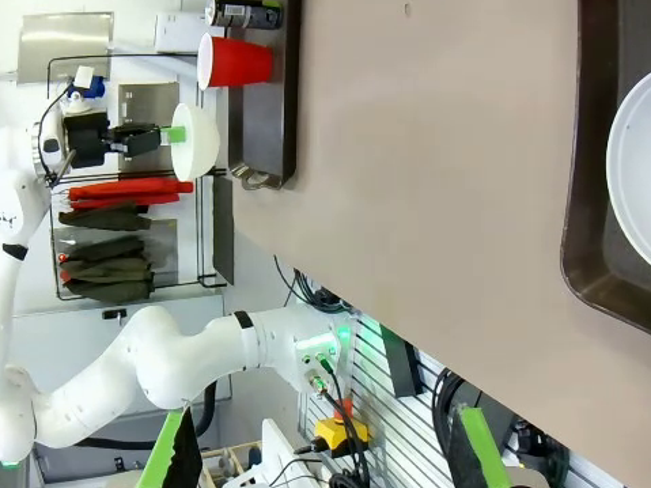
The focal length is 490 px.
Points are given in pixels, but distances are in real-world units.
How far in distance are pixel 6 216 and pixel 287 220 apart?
0.45 metres

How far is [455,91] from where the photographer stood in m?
0.43

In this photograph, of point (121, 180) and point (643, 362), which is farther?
point (121, 180)

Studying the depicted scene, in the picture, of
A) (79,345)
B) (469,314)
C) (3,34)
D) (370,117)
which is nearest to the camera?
(469,314)

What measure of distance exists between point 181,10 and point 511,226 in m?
3.79

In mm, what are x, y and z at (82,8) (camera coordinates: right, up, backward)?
(-1795, 1808, -3104)

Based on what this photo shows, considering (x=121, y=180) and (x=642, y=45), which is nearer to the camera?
(x=642, y=45)

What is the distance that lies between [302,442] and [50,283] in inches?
126.72

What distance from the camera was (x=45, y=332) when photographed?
3.63 m

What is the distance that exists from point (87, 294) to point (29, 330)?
63.6 centimetres

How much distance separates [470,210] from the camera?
1.414 feet

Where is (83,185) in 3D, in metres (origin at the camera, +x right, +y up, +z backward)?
(-1.886, 0.487, -3.532)

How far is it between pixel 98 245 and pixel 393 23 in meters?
3.76

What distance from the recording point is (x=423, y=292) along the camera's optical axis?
50.1 cm

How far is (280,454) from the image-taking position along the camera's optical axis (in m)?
1.15

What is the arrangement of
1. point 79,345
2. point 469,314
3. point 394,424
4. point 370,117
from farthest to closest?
point 79,345 → point 394,424 → point 370,117 → point 469,314

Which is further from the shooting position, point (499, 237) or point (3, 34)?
point (3, 34)

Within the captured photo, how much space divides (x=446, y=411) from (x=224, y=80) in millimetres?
622

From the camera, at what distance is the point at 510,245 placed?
392mm

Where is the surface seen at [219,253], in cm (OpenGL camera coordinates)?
(-90.6, -7.5, -415.3)

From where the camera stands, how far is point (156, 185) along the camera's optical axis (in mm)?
3751

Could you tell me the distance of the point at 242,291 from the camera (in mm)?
3895

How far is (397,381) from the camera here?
774 millimetres
